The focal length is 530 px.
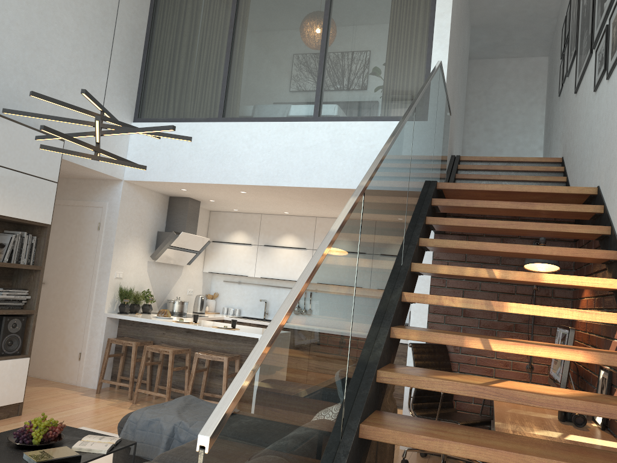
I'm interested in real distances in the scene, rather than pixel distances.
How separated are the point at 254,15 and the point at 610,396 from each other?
17.4ft

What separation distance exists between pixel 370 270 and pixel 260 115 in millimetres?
3982

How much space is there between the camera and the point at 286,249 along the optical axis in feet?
25.4

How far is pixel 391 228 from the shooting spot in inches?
103

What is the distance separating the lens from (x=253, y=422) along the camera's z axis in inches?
46.9

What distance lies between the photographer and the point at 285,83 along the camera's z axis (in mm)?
5819

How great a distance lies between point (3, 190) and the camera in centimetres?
436

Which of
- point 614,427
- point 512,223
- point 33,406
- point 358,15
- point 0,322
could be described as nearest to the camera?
point 614,427

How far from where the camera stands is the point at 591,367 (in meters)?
3.58

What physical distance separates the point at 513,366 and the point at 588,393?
8.46 ft

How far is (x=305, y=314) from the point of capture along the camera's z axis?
4.85 ft

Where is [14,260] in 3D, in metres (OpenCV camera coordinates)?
(-2.56, 0.25, 4.65)

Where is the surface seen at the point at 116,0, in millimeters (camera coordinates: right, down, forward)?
(-2145, -2576, 5972)

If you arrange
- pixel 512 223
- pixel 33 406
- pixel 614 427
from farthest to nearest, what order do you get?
1. pixel 33 406
2. pixel 512 223
3. pixel 614 427

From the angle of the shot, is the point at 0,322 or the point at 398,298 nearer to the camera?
the point at 398,298

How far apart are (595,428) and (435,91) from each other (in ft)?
8.08

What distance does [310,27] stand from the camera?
5818 mm

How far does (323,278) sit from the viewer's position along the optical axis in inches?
63.8

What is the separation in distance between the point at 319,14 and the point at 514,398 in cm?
483

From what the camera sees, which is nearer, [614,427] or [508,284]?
[614,427]

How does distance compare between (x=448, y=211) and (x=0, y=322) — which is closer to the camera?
(x=448, y=211)

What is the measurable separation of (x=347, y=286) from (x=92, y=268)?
510cm

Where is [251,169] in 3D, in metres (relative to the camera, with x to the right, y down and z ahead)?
(-0.61, -0.66, 5.75)
